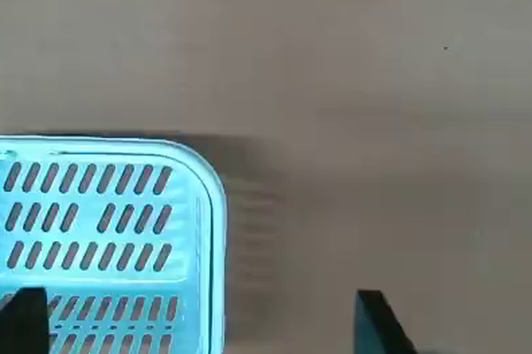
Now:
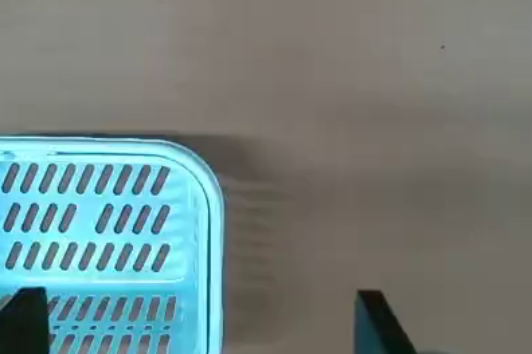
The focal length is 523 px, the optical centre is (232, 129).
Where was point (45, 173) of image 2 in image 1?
[47, 173]
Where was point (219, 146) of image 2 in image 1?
[221, 146]
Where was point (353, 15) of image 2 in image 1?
[356, 15]
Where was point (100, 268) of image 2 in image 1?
[101, 268]
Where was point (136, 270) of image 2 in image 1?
[137, 269]
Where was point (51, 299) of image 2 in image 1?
[53, 299]
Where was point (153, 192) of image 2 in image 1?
[155, 192]
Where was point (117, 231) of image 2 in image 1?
[119, 230]
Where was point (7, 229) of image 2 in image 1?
[9, 229]
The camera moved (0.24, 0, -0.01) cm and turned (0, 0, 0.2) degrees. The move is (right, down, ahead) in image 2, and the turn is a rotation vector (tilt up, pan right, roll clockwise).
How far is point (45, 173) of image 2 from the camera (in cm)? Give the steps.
Same point in image 1: (47, 173)
Lens distortion: small
Without the rotation = (47, 173) rotated by (0, 0, -0.2) degrees = (47, 174)
Disparity in x = 47 − 45 = 2 px, too small to triangulate
Depth ≈ 60.6 cm
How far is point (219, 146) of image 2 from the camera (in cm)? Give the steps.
Same point in image 1: (221, 146)
Lens distortion: small
Without the rotation = (221, 146) rotated by (0, 0, -0.2) degrees = (221, 146)
Disparity in x = 221 − 219 = 2 px, too small to triangulate
Depth ≈ 60.1 cm
